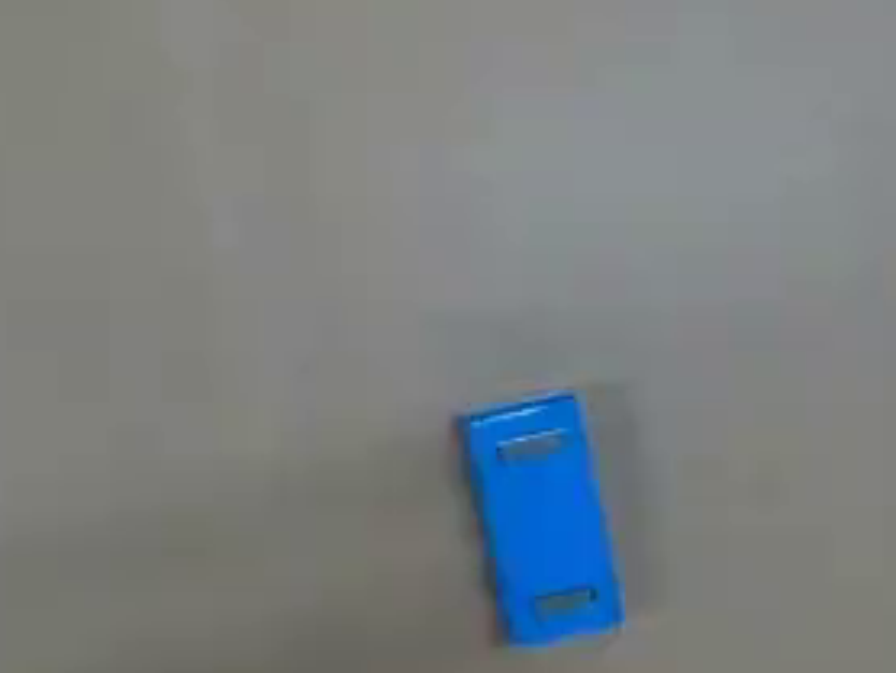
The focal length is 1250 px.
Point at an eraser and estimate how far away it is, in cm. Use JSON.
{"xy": [543, 520], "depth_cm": 55.8}
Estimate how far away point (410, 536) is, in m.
0.588
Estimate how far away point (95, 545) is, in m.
0.584
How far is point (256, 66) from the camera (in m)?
0.575
